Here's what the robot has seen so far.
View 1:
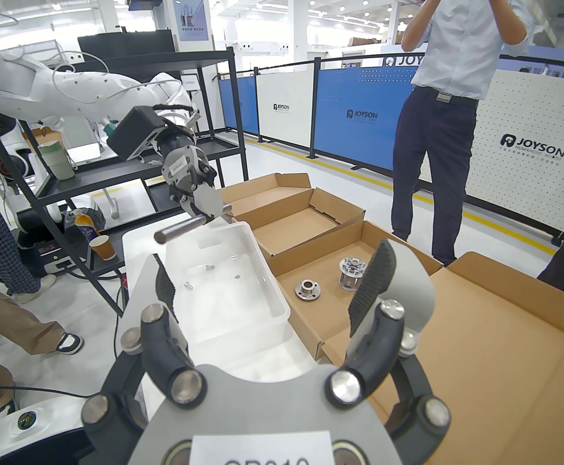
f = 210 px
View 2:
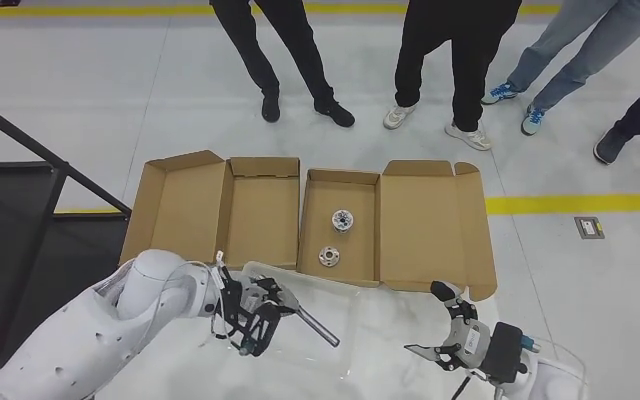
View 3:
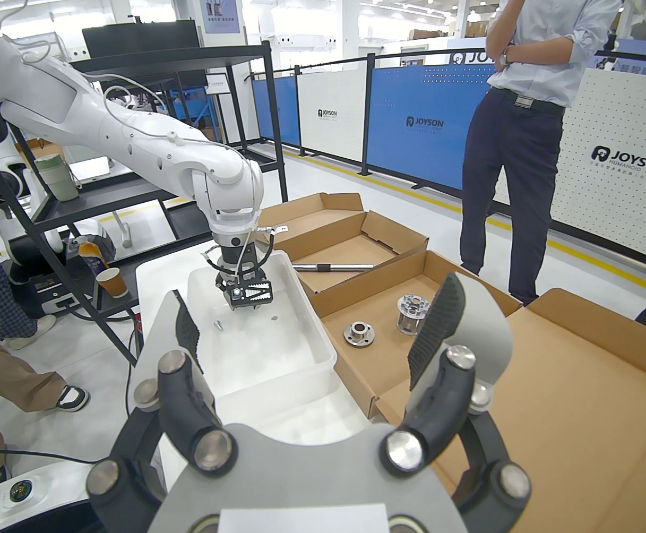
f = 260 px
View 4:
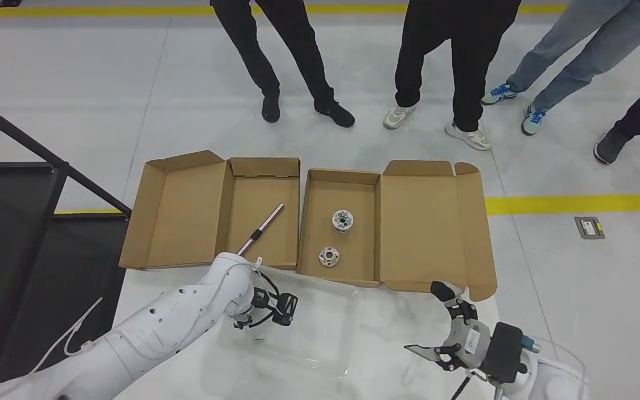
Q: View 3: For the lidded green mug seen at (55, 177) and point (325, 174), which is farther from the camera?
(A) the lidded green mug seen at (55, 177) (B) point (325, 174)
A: B
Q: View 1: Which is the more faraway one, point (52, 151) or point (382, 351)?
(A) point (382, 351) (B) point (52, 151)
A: B
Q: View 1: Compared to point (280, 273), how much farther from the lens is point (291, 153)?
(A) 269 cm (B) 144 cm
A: A
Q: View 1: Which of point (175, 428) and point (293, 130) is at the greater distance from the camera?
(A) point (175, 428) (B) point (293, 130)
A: B
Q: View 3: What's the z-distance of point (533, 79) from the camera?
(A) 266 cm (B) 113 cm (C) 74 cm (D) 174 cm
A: C
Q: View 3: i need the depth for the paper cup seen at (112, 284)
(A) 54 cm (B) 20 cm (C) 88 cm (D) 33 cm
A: C
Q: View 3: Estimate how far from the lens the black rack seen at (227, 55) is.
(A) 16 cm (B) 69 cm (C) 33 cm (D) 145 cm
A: B
